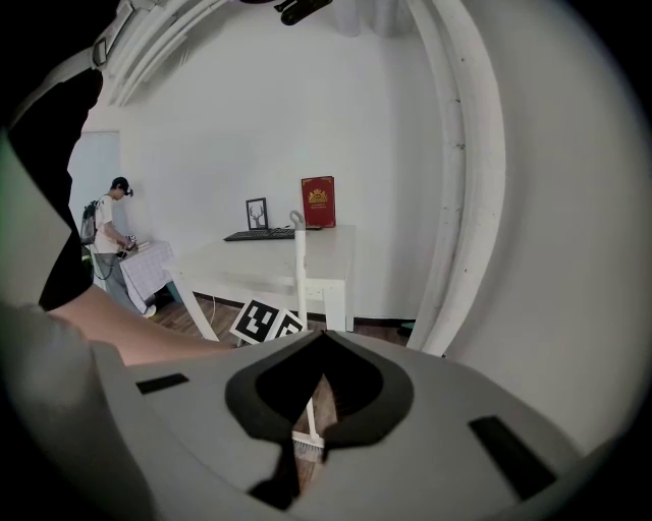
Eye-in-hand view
distance from camera to the point at (x=245, y=308)	21.3 cm.
the point at (x=388, y=278) / the point at (x=361, y=119) distance	90.1 cm.
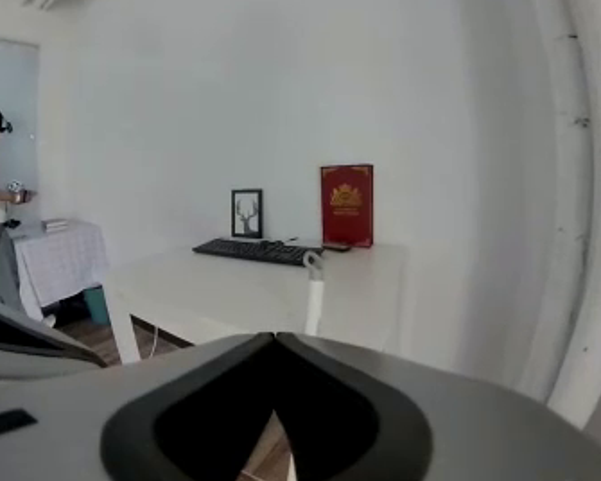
distance from camera to the point at (x=354, y=104)	80.8 cm.
the point at (x=359, y=297) / the point at (x=164, y=341) distance	151.0 cm.
